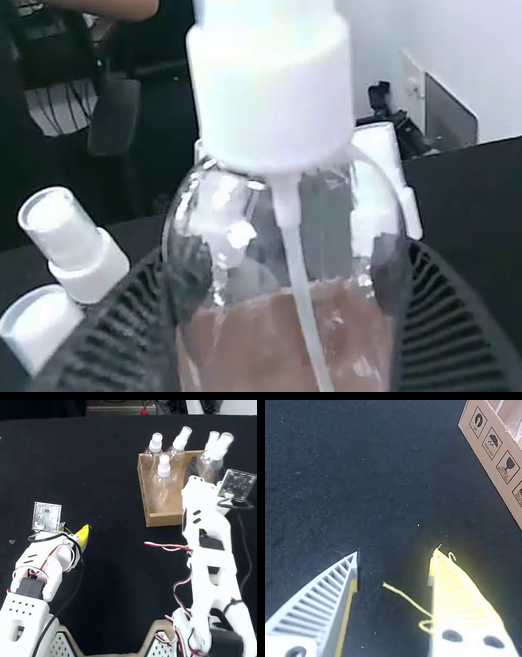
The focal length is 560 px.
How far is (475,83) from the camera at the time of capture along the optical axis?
0.917 m

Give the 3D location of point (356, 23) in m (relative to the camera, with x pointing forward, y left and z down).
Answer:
(1.409, -0.244, -0.444)

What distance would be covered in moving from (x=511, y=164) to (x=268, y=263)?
337 mm

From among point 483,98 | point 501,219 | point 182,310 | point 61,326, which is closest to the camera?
point 182,310

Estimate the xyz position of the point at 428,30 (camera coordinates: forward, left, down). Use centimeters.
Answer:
(102.1, -31.3, -31.0)

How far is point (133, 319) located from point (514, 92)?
82.5 cm

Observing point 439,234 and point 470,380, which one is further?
point 439,234

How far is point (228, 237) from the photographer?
0.100 meters

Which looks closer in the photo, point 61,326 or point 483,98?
point 61,326

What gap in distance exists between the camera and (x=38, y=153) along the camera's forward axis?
29.08 inches

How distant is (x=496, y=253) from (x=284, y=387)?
253mm

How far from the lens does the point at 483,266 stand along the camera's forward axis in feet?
1.042

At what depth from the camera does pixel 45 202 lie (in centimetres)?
19.3

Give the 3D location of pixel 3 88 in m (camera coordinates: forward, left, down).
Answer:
(0.677, 0.299, -0.125)

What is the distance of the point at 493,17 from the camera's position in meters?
0.791

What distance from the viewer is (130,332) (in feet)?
0.339

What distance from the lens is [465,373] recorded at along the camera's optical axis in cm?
8.8

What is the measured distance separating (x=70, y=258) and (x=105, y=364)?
0.118m

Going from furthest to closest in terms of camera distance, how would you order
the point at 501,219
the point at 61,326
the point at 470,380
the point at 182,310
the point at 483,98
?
1. the point at 483,98
2. the point at 501,219
3. the point at 61,326
4. the point at 182,310
5. the point at 470,380

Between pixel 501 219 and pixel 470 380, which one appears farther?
pixel 501 219

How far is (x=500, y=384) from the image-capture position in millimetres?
85

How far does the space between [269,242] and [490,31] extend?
0.831m

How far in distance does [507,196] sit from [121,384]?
326 millimetres
